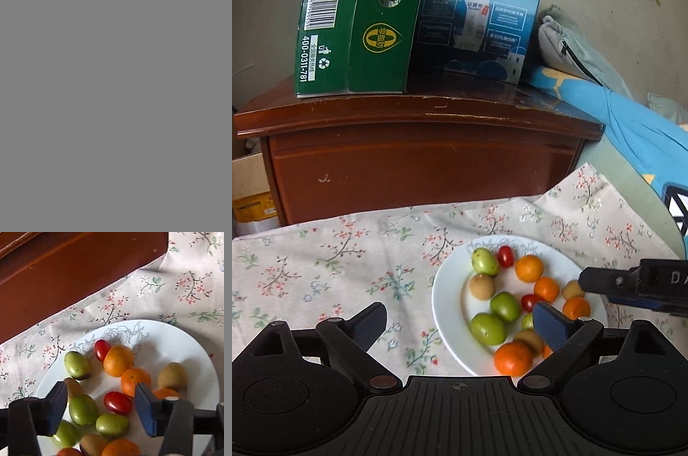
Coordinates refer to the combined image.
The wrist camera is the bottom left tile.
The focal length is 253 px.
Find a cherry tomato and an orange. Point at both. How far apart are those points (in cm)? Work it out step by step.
Cherry tomato: pixel (118, 402), depth ≈ 23.0 cm
Orange: pixel (118, 361), depth ≈ 24.8 cm
Offset in the image plane ≈ 3.8 cm
Depth offset = 24.8 − 23.0 = 1.8 cm
Distance = √(offset in the image plane² + depth offset²) = √(3.8² + 1.8²) = 4.2 cm
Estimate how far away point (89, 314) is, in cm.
36.2
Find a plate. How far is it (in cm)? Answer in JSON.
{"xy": [205, 368], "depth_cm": 21.9}
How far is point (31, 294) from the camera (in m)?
0.35
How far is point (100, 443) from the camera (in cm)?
20.5
